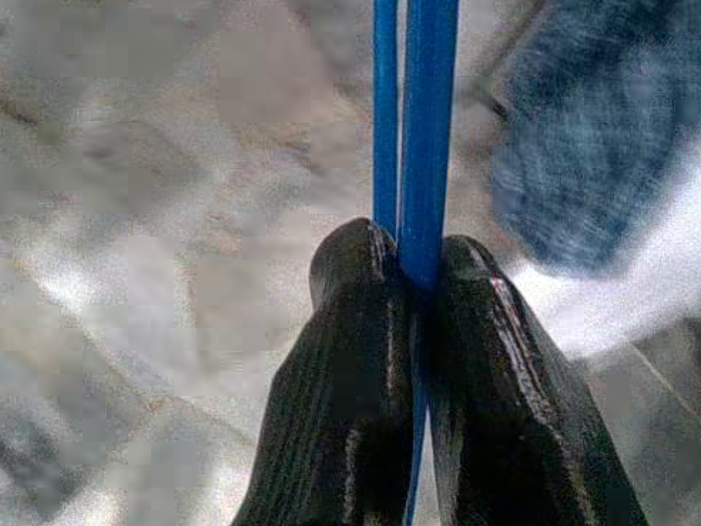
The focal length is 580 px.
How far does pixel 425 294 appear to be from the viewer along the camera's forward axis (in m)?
0.082

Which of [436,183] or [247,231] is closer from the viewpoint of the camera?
[436,183]

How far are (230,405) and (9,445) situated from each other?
10.11 inches

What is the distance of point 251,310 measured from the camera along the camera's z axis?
0.825 m

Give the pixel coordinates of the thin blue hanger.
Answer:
(429,66)

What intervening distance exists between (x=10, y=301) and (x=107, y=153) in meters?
0.244

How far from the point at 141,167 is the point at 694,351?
94.7 centimetres

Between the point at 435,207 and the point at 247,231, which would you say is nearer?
the point at 435,207

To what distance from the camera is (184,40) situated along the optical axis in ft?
3.075

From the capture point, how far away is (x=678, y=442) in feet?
2.972

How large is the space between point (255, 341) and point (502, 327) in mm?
765

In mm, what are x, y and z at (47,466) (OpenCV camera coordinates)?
(-357, 240, 697)

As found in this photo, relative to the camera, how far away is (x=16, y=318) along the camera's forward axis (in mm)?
743

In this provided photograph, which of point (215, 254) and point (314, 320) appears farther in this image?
point (215, 254)

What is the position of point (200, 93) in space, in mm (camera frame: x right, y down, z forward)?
(-240, -271, 910)

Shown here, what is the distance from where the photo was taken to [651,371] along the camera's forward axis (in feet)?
3.086

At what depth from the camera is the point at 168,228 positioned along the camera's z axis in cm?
83.2

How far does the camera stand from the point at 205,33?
3.130ft
